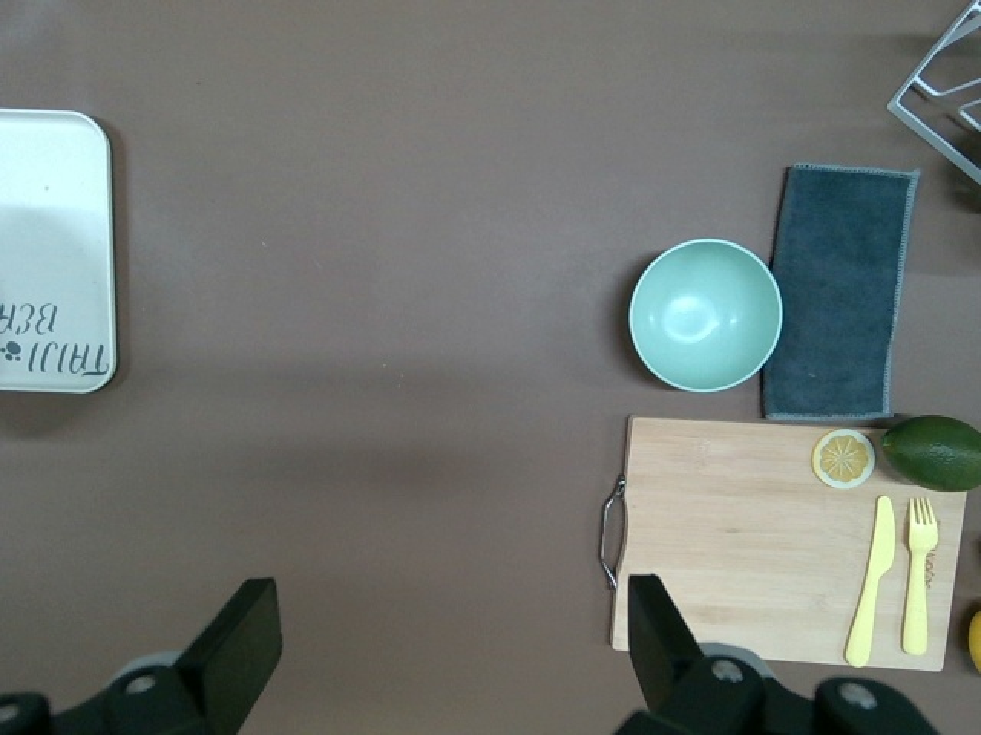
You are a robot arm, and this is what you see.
The estimated width of the lemon slice at column 843, row 460 is 5.9 cm.
